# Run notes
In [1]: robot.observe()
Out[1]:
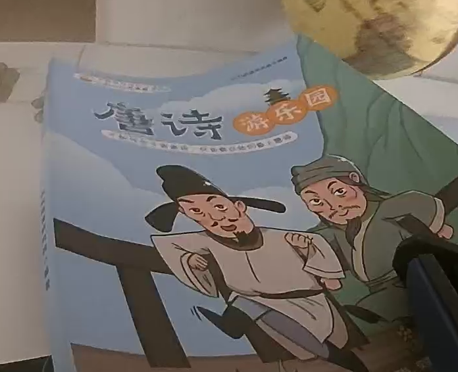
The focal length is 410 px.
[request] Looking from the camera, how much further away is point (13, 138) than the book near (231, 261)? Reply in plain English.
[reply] Point (13, 138) sits 25.2 cm further back.
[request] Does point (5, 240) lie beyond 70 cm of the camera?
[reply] nope
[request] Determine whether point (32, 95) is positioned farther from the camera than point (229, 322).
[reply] yep
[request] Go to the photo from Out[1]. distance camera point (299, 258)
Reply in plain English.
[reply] 13.4 cm.
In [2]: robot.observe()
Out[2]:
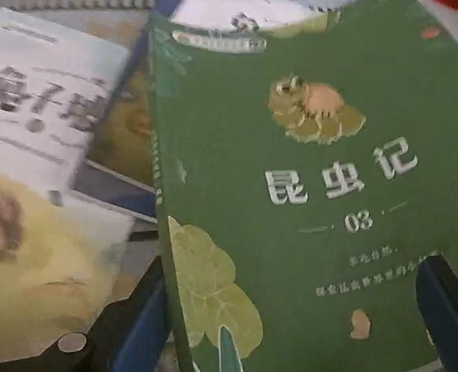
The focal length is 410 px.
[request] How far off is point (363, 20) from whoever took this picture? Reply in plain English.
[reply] Somewhere near 21.0 cm.
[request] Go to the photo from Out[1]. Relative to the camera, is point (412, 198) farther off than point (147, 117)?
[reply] nope
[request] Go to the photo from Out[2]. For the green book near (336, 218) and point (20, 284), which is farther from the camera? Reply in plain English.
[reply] Point (20, 284), by depth.
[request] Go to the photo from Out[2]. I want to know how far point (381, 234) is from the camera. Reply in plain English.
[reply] 13.9 cm, roughly.
